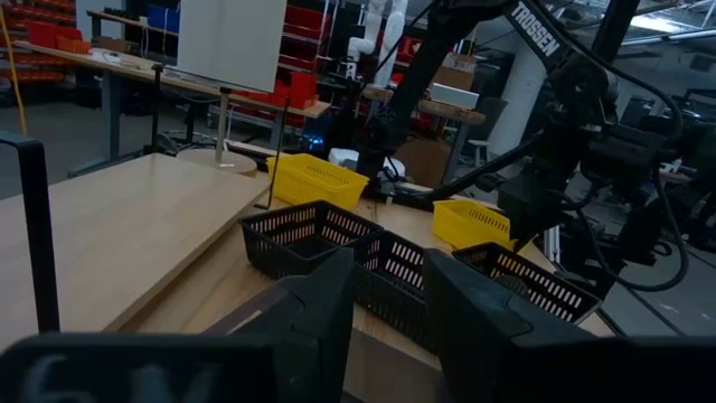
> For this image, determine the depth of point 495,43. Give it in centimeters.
approx. 393 centimeters
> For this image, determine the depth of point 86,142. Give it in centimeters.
approx. 279 centimeters
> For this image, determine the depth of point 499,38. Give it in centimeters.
approx. 387 centimeters
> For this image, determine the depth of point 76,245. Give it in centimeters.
approx. 32 centimeters
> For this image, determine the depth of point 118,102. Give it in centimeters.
approx. 245 centimeters
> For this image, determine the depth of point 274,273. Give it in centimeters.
approx. 40 centimeters
